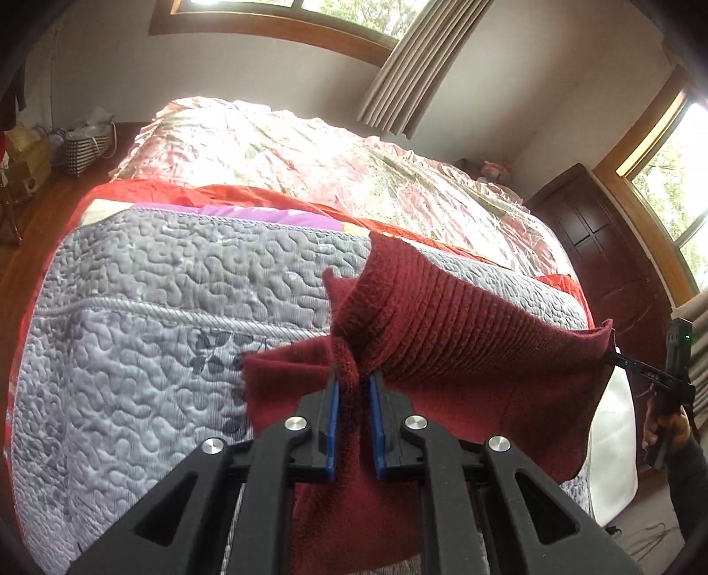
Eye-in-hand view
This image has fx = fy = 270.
Q1. How far into the scene is the point at (392, 251), counting from the camera?
A1. About 150 mm

Q2. is the grey quilted bedcover at (146, 336) nearer to camera compared to the dark red knitted sweater at (464, 354)
A2. No

Q3. between the point at (283, 237) and the point at (169, 397) which is further from camera
A3. The point at (283, 237)

